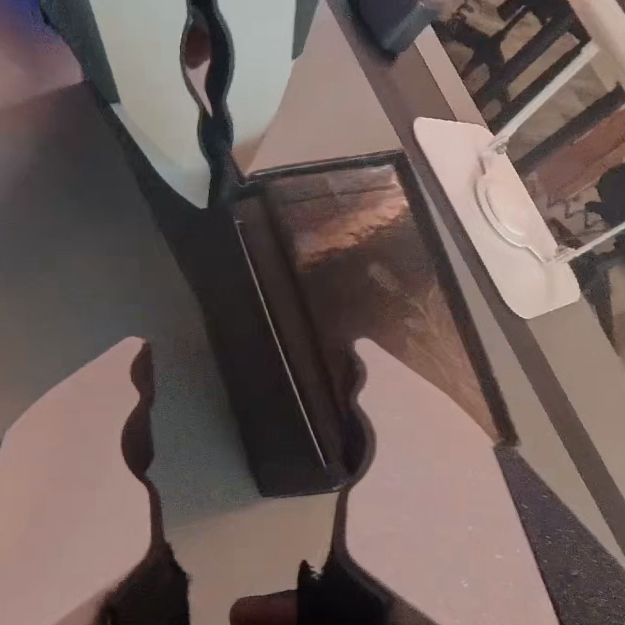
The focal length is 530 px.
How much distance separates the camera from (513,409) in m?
0.44

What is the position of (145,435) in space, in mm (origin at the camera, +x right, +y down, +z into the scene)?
(-33, 25, 98)

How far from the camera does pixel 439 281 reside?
0.609 feet

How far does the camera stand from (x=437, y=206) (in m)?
0.52

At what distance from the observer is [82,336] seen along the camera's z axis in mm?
247

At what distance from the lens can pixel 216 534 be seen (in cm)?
24.0

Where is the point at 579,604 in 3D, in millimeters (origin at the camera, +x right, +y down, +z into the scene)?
(34, 38, 67)

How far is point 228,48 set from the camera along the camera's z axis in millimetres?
170

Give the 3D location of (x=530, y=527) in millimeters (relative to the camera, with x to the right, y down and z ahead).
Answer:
(31, 32, 78)

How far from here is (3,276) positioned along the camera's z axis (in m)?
0.24

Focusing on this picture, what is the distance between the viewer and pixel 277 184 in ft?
0.59

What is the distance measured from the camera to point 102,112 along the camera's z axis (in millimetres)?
322
